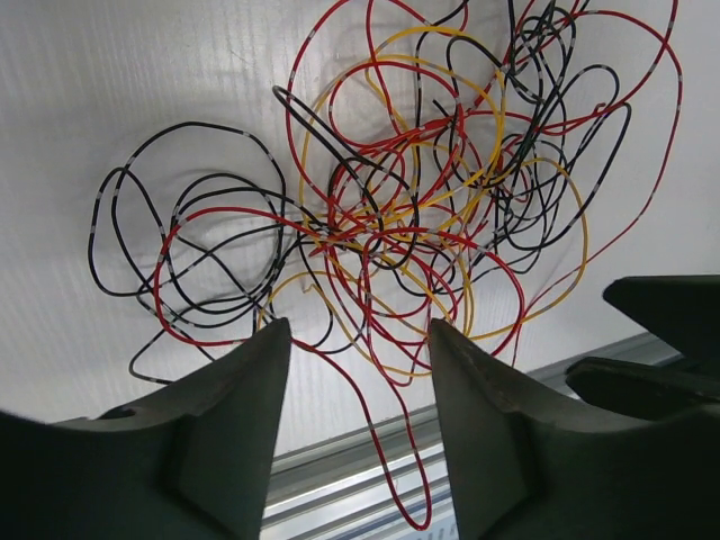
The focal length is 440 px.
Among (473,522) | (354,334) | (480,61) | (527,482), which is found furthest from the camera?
(354,334)

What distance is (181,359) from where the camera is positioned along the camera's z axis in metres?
0.21

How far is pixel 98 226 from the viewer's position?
175mm

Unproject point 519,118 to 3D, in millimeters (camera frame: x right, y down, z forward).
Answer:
(88, -84, 222)

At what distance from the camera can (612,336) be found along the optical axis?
13.56 inches

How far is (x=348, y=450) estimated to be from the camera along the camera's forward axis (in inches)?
11.33

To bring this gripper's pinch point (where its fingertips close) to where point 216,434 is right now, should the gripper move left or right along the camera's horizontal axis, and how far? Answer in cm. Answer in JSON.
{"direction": "left", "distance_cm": 2.2}

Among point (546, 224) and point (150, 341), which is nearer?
point (150, 341)

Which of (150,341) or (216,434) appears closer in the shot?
(216,434)

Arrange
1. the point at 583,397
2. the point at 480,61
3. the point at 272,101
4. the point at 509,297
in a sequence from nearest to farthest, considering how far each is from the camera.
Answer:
the point at 583,397
the point at 272,101
the point at 480,61
the point at 509,297

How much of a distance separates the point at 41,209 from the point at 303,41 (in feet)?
0.39

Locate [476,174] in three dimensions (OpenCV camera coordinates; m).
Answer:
(0.067, -0.056, 0.227)

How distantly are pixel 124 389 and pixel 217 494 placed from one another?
0.505 feet

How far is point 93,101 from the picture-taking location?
0.16m

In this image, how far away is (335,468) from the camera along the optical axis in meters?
0.29

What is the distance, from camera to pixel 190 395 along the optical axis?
8.3cm

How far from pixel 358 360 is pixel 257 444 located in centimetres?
14.9

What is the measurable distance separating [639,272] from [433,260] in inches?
7.40

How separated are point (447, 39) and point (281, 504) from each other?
0.924ft

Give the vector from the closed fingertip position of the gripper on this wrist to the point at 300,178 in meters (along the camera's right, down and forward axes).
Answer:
(-0.019, -0.063, 0.045)

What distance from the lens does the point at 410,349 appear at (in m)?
0.27

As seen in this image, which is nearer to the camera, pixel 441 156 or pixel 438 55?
pixel 438 55

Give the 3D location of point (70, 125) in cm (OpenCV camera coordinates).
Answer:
(-9.8, -5.6, 15.7)

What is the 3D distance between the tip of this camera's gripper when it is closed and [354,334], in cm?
9.7

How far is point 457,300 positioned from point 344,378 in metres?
0.08

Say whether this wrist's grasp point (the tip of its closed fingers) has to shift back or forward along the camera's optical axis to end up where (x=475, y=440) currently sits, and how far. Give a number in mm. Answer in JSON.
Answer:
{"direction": "back", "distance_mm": 59}

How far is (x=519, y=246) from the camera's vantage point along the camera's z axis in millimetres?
261
